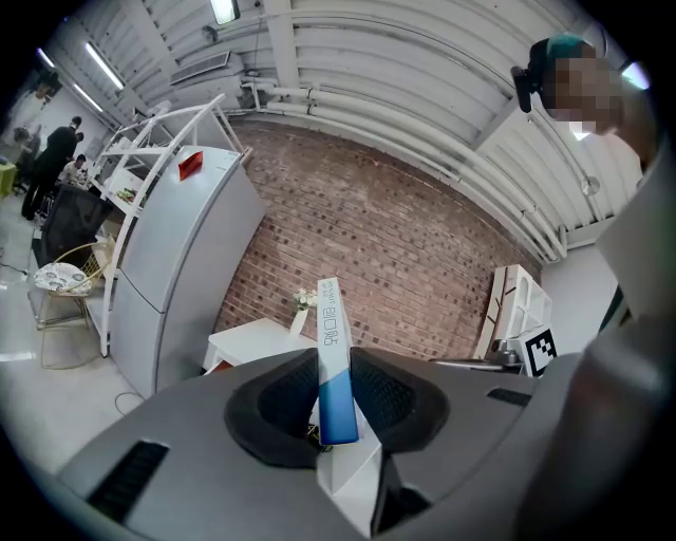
depth at point <360, 334> - 43.4 inches
spatial distance point <368, 358> to point <360, 334> - 43.7 inches
point <368, 358> camera range - 3.4 inches
point <365, 273> depth (from camera) - 45.8 inches
distance camera to point <425, 313> - 44.9 inches
point <242, 142> depth value - 51.3 inches
